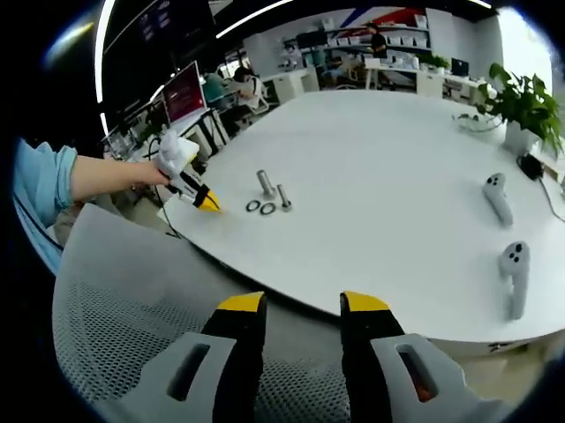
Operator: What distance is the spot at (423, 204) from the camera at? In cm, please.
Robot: 29.0 cm
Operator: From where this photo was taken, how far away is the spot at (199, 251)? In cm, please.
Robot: 38.0 cm
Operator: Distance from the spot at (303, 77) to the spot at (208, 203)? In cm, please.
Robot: 420.2 cm
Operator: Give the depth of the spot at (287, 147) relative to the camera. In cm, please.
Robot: 56.2 cm
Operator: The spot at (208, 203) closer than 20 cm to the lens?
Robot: no
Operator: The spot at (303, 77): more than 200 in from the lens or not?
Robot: no
